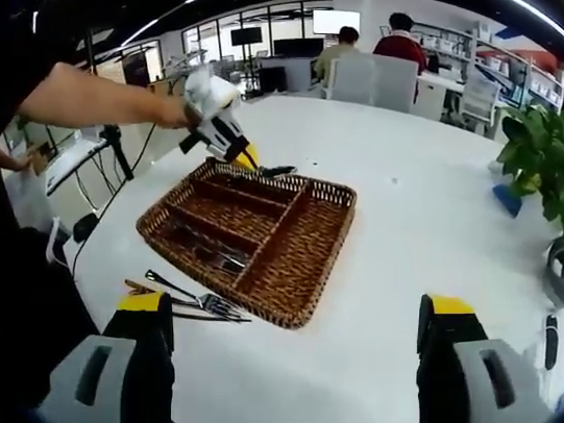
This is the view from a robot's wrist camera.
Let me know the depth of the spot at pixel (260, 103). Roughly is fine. 101 cm
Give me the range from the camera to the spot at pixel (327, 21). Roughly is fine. 196 cm
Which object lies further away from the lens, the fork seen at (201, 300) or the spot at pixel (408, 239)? the spot at pixel (408, 239)
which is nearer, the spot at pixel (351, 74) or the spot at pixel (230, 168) the spot at pixel (230, 168)
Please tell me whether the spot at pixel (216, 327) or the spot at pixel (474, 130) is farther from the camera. the spot at pixel (474, 130)
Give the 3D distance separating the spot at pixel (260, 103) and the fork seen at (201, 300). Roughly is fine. 98 cm
